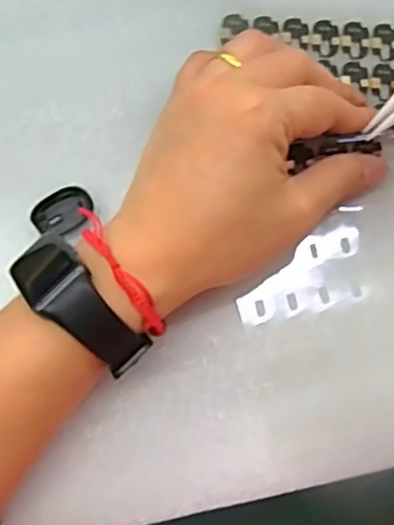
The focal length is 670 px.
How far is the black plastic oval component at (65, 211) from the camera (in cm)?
30.8
